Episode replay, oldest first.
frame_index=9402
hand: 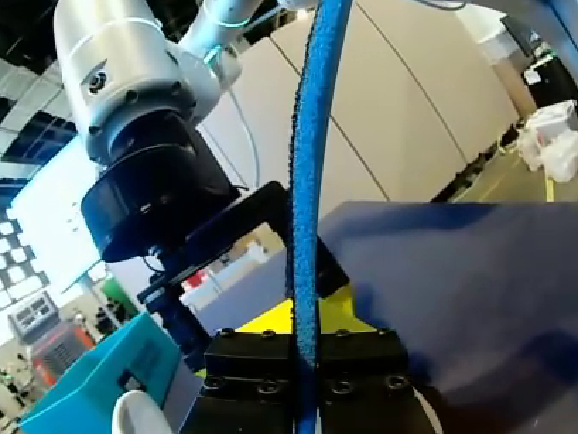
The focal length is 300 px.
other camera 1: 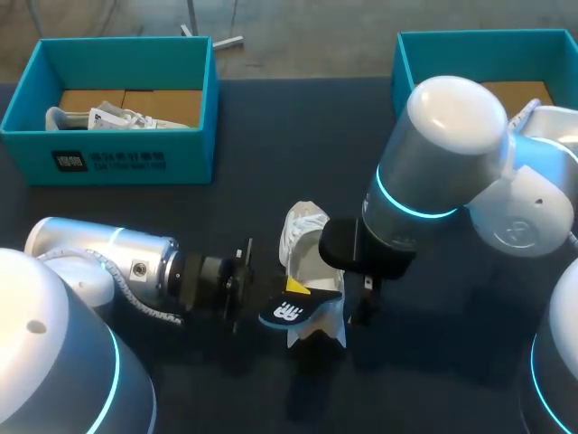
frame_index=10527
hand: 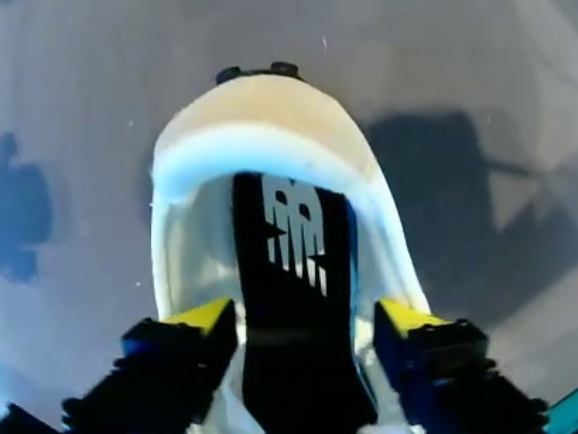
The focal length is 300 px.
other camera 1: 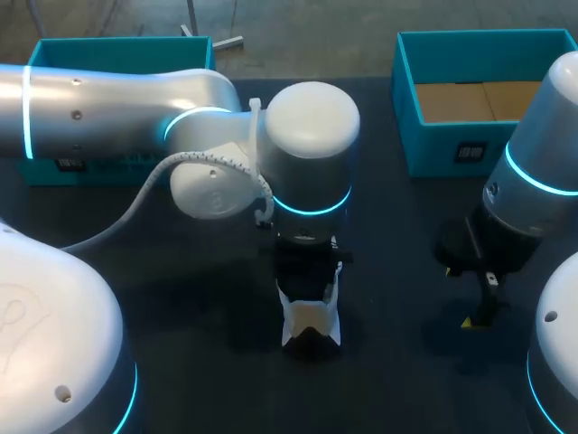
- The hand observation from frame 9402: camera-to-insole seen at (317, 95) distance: 7 cm
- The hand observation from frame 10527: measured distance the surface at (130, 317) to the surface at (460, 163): 26 cm
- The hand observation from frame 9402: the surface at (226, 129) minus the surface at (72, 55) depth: 198 cm
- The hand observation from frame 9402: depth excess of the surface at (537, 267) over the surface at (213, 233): 3 cm
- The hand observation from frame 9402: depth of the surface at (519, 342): 17 cm
